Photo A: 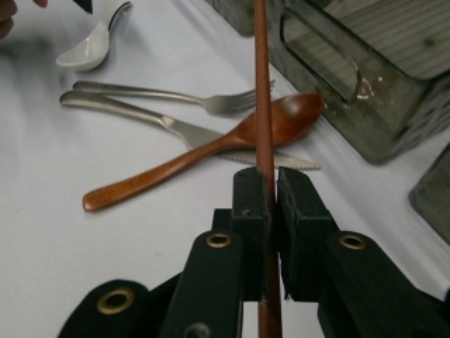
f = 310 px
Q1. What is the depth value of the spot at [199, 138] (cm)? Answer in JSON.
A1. {"answer_cm": 23.5}

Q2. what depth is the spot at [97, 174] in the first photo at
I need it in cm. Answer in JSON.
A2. {"answer_cm": 23.4}

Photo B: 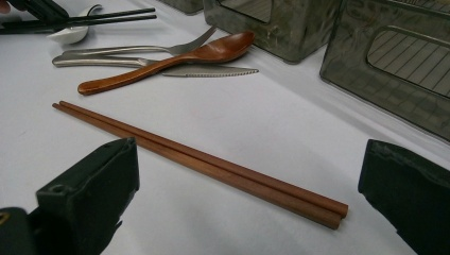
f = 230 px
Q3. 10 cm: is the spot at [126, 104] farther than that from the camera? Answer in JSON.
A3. {"answer": true}

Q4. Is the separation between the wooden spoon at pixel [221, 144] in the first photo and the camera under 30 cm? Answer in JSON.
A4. {"answer": true}

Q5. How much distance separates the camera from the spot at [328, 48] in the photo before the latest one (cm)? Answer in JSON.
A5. {"answer_cm": 27.1}

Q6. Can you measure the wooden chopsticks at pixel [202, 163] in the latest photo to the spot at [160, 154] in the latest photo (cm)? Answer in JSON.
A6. {"answer_cm": 3.4}

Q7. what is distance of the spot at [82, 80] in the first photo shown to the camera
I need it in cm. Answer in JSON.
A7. {"answer_cm": 29.0}

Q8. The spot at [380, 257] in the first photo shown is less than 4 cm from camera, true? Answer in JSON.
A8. {"answer": false}

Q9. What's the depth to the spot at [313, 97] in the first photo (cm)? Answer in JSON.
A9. {"answer_cm": 21.9}

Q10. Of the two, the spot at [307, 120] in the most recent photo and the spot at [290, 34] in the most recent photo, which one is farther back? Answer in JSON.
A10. {"answer": "spot at [290, 34] in the most recent photo"}

